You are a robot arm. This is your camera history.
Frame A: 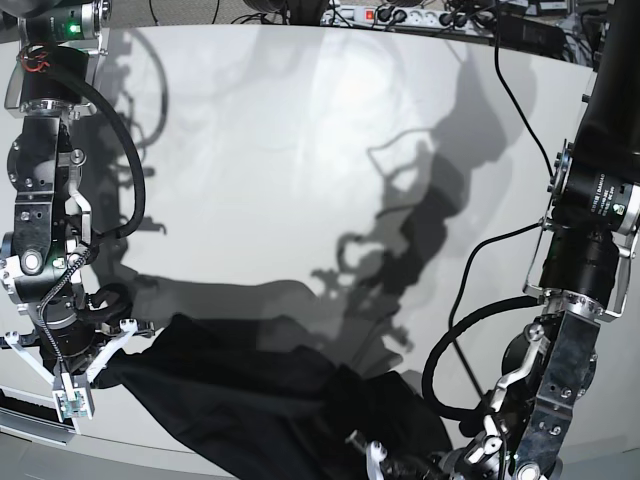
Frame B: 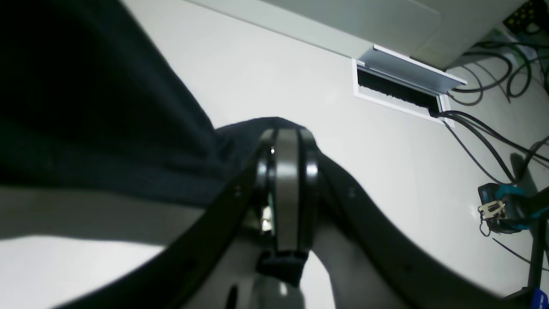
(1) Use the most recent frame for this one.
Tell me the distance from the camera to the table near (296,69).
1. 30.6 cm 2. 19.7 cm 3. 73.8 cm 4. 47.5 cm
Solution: 4.
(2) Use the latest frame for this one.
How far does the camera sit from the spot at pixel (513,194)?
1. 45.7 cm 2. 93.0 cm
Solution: 1.
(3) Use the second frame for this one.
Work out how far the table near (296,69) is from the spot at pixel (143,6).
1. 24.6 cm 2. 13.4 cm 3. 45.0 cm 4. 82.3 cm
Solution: 1.
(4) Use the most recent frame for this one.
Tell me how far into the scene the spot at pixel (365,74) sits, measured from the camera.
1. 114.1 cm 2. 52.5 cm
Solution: 2.
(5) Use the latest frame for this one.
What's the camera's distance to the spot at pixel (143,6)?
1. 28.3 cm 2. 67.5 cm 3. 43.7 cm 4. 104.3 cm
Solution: 3.
